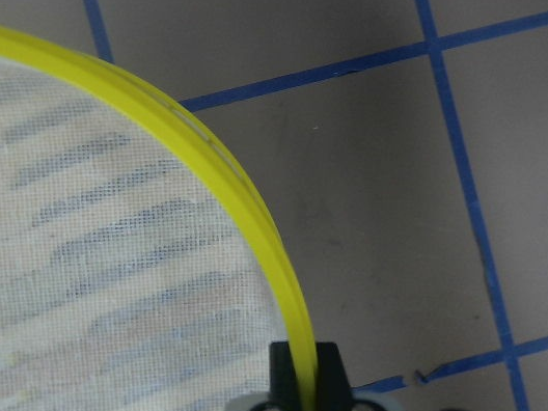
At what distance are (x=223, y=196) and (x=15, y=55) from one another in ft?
0.20

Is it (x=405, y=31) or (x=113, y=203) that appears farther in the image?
(x=405, y=31)

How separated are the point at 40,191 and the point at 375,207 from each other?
0.24 m

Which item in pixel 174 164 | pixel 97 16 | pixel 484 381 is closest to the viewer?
pixel 174 164

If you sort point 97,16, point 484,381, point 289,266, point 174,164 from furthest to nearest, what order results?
point 484,381, point 97,16, point 174,164, point 289,266

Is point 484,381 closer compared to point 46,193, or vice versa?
point 46,193

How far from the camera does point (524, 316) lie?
0.36 m

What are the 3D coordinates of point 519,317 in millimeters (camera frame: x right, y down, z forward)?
(185, 84, 365)

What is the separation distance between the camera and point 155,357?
18.1 cm

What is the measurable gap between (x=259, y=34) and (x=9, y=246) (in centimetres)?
23.8

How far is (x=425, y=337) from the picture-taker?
0.36 m

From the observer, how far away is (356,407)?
116mm

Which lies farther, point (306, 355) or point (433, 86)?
point (433, 86)

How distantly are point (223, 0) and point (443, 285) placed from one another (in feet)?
0.87

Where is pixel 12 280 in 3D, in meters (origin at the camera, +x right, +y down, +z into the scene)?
(-0.096, 0.028, 0.176)

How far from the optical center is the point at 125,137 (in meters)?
0.16

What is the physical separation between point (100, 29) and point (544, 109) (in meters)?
0.33

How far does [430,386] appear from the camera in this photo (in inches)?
14.42

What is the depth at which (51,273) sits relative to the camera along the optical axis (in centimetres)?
17.6

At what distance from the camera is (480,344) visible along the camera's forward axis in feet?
1.20

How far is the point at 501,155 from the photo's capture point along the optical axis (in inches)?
14.04

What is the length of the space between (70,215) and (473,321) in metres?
0.31

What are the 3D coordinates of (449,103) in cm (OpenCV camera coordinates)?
(13.0, -7.6, 35.4)
